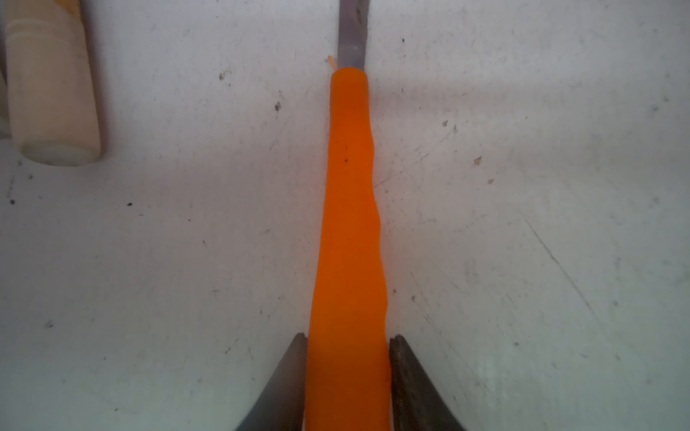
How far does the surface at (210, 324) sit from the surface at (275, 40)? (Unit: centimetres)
Approximately 12.0 cm
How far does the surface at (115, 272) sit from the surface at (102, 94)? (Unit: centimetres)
Approximately 7.8 cm
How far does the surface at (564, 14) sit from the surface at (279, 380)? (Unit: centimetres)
Approximately 17.3 cm
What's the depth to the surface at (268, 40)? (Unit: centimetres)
Approximately 11.1 cm
